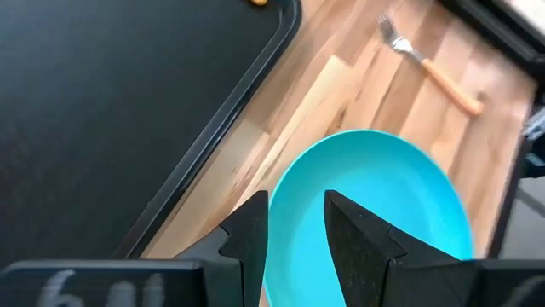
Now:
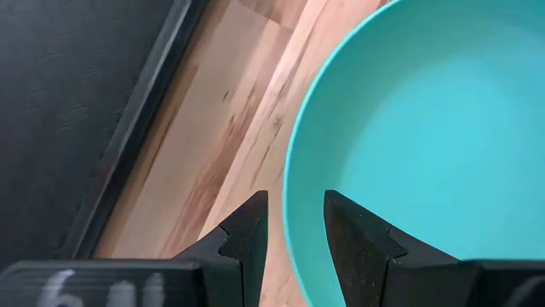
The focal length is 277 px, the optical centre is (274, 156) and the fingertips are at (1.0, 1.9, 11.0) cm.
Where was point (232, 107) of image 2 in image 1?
[235, 179]
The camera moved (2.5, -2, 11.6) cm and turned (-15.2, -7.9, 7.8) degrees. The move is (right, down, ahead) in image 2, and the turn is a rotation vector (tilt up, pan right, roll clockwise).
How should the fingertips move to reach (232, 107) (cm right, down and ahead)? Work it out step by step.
In image 1: (235, 179)
Lens distortion: small
Without the rotation = (235, 179) rotated by (15.2, 7.9, -7.8) degrees = (272, 108)
Shift in x = 272 - 232 = 40 px
Pixels from centre = 272 - 274 = -2 px
Depth = (focal length * move right - pixels from centre * move ahead) / shift = (277 * 2.5 - (-2) * 11.6) / 40 = (692.5 - (-23.2)) / 40 = 715.7 / 40 = 17.9 cm
Right of the camera = (x - centre x) * depth / focal length = (232 - 274) * 17.9 / 277 = -2.7 cm
Down from the camera = (y - centre y) * depth / focal length = (107 - 156) * 17.9 / 277 = -3.2 cm
From the fingertips = (right, down, depth) - fingertips = (-2.7, -3.2, 17.9) - (1.0, 1.9, 11.0) = (-3.7, -5.1, 6.9) cm
Between the fingers? no
